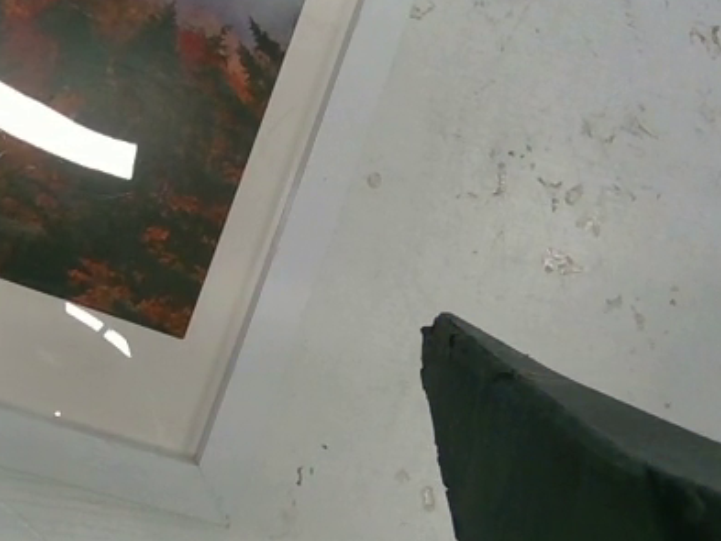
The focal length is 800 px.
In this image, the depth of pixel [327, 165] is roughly 33.7 centimetres.
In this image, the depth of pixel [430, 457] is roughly 37.0 centimetres.
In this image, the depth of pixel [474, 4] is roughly 36.0 centimetres.
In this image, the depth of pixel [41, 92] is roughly 28.6 centimetres.
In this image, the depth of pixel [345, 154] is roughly 34.0 centimetres.
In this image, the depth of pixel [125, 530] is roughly 31.7 centimetres.
